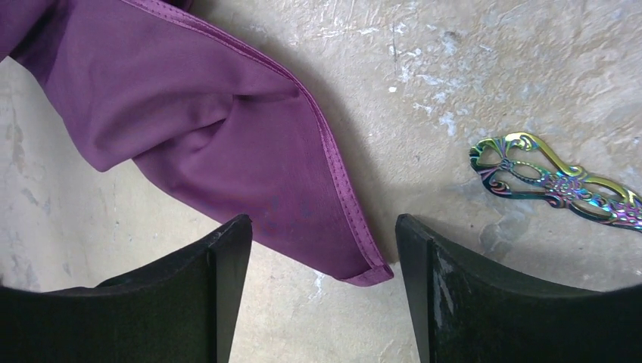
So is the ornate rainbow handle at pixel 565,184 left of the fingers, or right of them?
The ornate rainbow handle at pixel 565,184? right.
